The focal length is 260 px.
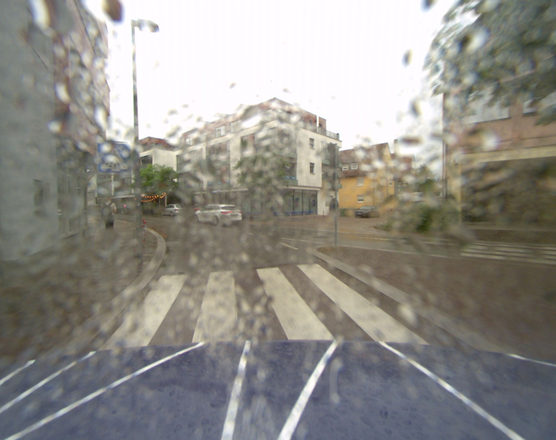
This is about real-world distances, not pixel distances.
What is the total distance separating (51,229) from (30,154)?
2036mm

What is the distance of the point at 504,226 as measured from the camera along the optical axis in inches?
570

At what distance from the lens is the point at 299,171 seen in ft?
95.5

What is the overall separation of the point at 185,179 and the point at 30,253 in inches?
1473

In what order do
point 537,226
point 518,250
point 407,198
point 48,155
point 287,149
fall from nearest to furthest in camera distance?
1. point 48,155
2. point 518,250
3. point 537,226
4. point 407,198
5. point 287,149

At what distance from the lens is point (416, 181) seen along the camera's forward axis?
166 feet

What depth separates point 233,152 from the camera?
1193 inches

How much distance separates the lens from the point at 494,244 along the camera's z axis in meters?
10.5

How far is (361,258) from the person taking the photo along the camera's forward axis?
24.5 ft

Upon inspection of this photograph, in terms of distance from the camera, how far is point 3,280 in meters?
4.12

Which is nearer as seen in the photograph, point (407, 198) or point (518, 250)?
point (518, 250)

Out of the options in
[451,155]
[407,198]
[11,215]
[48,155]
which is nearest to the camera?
[11,215]

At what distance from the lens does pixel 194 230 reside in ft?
48.8

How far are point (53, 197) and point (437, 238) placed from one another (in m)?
13.8

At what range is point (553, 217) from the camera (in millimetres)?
16313

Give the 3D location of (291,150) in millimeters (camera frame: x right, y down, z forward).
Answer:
(1189, -7570, 28188)

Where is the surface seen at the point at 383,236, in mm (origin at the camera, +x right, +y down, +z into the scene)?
(4745, 754, 12705)

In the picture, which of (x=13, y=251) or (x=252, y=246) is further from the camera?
(x=252, y=246)

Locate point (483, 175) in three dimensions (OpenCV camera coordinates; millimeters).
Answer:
(13191, -2982, 18595)

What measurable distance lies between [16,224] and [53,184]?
2.28m

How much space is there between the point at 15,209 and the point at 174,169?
3013cm

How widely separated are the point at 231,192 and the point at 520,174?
2793cm

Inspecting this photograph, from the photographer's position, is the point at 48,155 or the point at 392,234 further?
the point at 392,234
